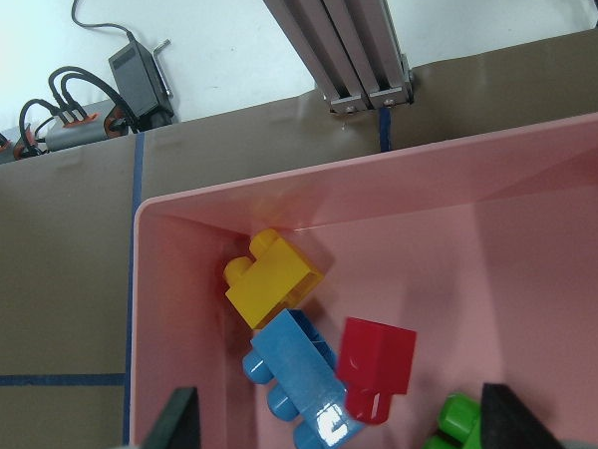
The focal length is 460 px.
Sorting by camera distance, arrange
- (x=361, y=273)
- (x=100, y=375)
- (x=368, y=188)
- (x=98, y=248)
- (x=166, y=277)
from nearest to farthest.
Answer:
(x=368, y=188), (x=166, y=277), (x=361, y=273), (x=100, y=375), (x=98, y=248)

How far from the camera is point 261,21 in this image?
54.6 cm

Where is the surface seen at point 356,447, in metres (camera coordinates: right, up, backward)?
(0.041, -0.161, -0.332)

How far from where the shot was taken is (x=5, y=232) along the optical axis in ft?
1.686

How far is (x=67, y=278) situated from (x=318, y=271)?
27.1 cm

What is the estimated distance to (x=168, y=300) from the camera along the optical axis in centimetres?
33.2

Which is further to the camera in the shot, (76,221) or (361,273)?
(76,221)

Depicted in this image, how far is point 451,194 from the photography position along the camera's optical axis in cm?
32.1

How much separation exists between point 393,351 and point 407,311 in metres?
0.093

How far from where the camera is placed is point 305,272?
34.1 cm

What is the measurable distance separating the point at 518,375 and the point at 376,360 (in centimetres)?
12.4

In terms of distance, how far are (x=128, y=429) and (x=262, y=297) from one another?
0.606 ft

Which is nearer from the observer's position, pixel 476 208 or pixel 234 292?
pixel 476 208

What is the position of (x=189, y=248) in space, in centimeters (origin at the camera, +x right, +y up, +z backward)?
(-8.6, -1.9, -36.4)

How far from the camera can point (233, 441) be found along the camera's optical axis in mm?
364

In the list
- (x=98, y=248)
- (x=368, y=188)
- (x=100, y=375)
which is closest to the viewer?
(x=368, y=188)

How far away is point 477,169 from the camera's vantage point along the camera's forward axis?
281mm

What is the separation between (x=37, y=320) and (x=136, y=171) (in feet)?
0.599

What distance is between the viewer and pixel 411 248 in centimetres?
34.8

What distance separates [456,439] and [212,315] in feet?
0.660

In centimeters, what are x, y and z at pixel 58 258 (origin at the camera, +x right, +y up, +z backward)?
(-24.7, -3.5, -47.7)

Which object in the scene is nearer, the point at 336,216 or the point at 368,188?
the point at 368,188

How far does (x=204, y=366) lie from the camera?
0.357 m
